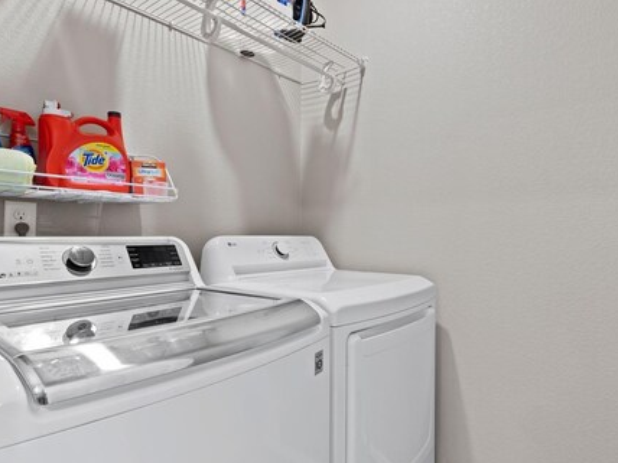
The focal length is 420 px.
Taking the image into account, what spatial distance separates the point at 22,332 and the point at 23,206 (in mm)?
558

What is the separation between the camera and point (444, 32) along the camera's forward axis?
173cm

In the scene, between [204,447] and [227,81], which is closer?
[204,447]

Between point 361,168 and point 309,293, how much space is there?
937 mm

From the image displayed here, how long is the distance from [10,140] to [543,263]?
1.74m

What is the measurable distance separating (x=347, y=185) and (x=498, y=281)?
808mm

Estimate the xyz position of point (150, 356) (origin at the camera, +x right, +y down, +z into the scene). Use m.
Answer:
(-0.27, 0.21, 0.71)

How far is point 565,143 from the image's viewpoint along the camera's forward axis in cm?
144

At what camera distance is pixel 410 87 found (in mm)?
1822

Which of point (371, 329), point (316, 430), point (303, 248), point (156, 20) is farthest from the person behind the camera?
point (303, 248)

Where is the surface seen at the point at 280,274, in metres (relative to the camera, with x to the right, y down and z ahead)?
(-0.11, 0.18, 1.72)

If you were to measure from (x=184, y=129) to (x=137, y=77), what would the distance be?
0.80 ft

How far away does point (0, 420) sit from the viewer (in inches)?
21.8

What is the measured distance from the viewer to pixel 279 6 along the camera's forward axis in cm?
164

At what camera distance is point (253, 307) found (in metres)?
1.06

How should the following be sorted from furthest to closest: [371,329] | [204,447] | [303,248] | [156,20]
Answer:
1. [303,248]
2. [156,20]
3. [371,329]
4. [204,447]

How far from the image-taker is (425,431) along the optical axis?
5.01 feet

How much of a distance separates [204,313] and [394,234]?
41.7 inches

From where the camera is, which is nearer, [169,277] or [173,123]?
[169,277]

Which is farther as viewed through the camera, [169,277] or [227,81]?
[227,81]

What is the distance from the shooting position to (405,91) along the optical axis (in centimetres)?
184

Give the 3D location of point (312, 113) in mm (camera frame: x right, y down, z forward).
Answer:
(22, -611, 2169)

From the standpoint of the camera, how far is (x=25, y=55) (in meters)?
1.26
